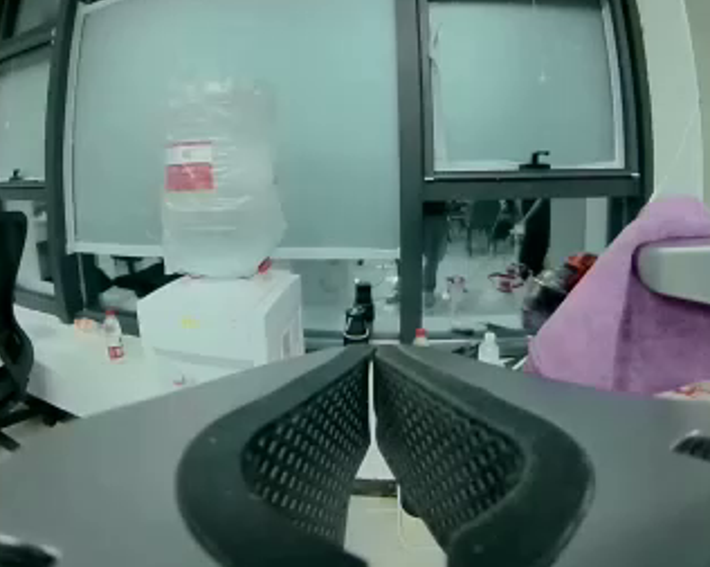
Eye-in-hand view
Operator: Does this frame include the dispenser? Write 1 for yes and 0 for no.
Robot: 1
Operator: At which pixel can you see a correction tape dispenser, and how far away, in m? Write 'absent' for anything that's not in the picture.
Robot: absent
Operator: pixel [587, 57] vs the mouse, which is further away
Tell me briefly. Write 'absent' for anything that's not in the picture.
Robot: absent
Operator: Find the cloth. Give the pixel, then the depth in m. Write 'absent' for anything that's not in the picture.
Robot: [648, 313], 0.142 m
Operator: How far away does pixel [351, 205] sit from the point where this was shot? Tell me briefly.
Robot: Pixel [351, 205] appears at a camera distance of 1.229 m.
Operator: Report the depth value at pixel [511, 138]. Tell me briefly.
Robot: The camera's distance to pixel [511, 138] comes out to 1.063 m.
